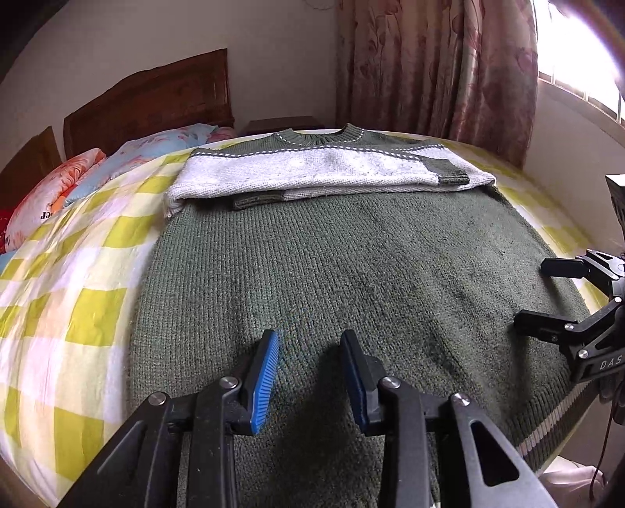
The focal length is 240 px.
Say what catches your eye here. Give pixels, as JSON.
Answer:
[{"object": "floral pillow", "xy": [47, 203]}]

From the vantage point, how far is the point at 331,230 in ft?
0.612

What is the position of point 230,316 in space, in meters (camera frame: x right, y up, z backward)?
(-0.045, -0.026, -0.134)

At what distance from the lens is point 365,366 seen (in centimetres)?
8.8

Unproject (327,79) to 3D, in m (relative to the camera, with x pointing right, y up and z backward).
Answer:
(0.145, 1.382, -1.303)

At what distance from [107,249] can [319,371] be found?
23.7 cm

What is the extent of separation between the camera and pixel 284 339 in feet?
0.410

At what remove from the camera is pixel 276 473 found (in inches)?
3.10

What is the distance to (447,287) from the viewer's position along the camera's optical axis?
14.5cm

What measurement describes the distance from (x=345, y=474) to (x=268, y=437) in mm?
40

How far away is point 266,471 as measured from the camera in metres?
0.079

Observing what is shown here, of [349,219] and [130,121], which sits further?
[130,121]

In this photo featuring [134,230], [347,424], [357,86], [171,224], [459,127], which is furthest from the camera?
[357,86]

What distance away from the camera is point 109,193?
27.2cm

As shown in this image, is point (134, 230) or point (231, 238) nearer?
point (231, 238)

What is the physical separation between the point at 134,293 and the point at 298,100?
69.95 inches

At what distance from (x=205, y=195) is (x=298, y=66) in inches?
66.78

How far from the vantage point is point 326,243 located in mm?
176
